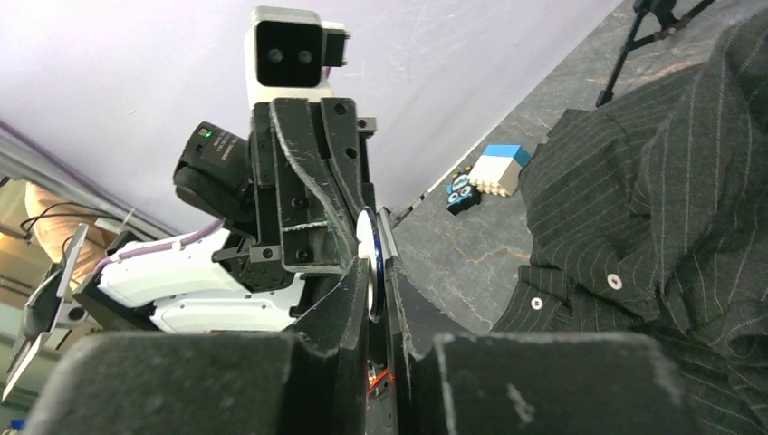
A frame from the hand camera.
[request] How far is the garment located at 638,240 from the end of the gripper fingers? Measure in m.
[reply] Something like 0.234 m.
[request] For alignment with the white button located at 614,281, what lateral step should the arm take? Measure in m.
[reply] It's 0.167 m right.
[request] How far forward of the tool tip is the white button located at 614,281, along the tool axis? Measure in m.
[reply] 0.059 m along the approach axis.
